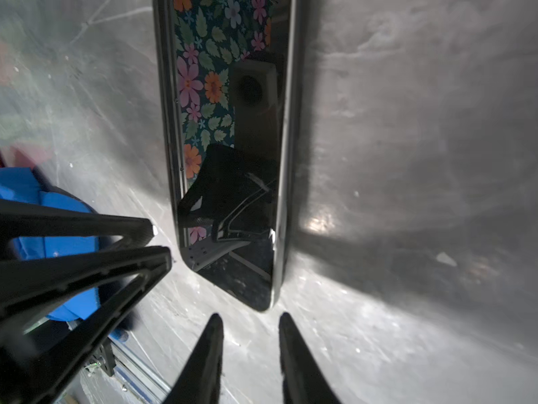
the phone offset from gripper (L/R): 0.6 centimetres left
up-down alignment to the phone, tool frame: 9.7 centimetres up
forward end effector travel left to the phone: 4.8 centimetres
